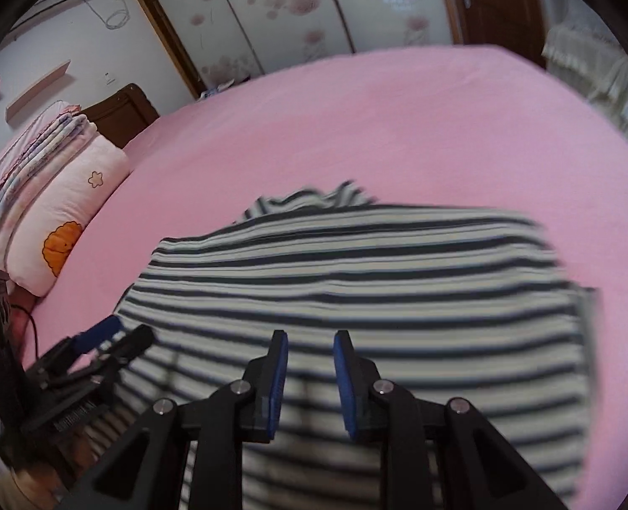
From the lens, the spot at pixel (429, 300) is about 15.3 cm away.
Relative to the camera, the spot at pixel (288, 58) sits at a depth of 149.2 cm.
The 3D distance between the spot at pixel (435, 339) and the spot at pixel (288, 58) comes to 204.6 cm.
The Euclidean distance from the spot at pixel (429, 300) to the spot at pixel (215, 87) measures 236.9 cm.
